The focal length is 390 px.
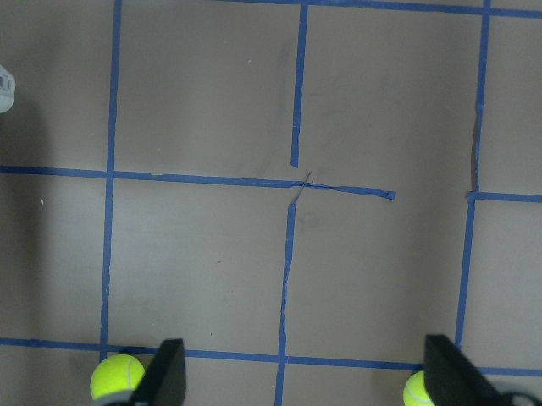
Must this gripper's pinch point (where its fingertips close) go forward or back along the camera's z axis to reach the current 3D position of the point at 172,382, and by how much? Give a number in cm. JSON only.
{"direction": "back", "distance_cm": 3.2}

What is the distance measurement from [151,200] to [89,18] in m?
0.251

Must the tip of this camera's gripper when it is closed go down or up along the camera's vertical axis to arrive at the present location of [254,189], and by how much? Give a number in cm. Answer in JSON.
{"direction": "up", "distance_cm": 7.7}

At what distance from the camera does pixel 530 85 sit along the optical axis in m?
0.509

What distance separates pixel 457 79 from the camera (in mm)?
510

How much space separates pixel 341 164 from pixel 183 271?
253 millimetres

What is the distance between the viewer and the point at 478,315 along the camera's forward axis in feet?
1.713

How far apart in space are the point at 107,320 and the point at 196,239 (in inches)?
6.42

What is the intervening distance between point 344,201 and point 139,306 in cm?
30.7

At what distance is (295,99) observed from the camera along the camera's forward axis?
0.513m

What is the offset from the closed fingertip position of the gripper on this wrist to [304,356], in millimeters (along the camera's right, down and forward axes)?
(31, 146, 366)

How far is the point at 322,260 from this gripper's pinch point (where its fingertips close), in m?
0.365

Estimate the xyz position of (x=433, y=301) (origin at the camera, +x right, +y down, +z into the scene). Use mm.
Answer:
(214, 129, 522)

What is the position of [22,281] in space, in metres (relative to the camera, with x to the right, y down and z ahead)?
(-0.335, 0.103, 0.526)

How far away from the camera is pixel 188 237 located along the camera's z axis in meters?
0.521

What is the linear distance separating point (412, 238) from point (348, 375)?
0.666ft

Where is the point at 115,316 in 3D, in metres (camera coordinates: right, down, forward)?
(-0.210, 0.151, 0.526)

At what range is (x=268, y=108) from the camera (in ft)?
1.685

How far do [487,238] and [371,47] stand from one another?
29.3 cm

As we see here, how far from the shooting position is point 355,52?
1.671 feet

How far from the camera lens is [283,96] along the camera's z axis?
513 mm

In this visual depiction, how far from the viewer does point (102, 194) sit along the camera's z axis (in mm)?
520
